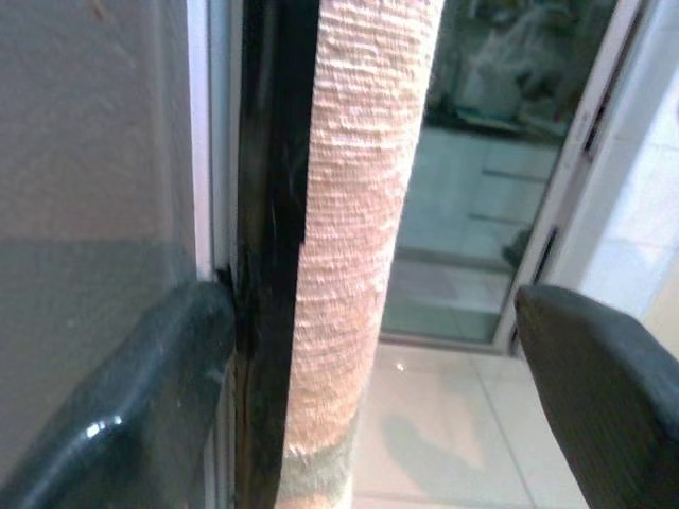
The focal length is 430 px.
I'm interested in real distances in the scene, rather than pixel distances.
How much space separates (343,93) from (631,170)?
1.26 metres

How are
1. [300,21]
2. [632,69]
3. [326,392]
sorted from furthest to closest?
[632,69] → [326,392] → [300,21]

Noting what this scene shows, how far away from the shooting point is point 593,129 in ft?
3.77

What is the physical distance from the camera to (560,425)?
0.269 feet

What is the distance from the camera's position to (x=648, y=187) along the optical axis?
3.627 ft

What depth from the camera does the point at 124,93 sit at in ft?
0.25

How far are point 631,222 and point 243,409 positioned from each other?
4.287ft

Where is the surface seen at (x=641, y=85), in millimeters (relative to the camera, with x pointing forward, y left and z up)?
(1044, -722, 407)

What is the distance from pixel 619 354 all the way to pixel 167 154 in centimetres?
8.5

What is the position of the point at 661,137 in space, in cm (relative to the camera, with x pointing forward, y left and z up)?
(105.5, -77.9, 28.5)

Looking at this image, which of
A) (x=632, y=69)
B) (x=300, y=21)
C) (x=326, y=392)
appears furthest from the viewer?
(x=632, y=69)

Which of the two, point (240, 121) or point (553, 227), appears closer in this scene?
point (240, 121)

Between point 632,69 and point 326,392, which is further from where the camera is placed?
point 632,69

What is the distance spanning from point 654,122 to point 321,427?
1255mm

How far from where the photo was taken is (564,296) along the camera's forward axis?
0.09m

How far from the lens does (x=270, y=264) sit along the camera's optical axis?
9.1 cm

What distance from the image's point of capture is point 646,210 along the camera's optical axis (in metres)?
1.13

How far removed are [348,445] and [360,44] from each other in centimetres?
9.2

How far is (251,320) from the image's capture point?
0.10m

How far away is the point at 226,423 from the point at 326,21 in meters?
0.09

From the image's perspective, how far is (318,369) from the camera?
0.319ft

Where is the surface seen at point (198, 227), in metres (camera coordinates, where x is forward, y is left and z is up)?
(0.091, 0.030, 0.006)
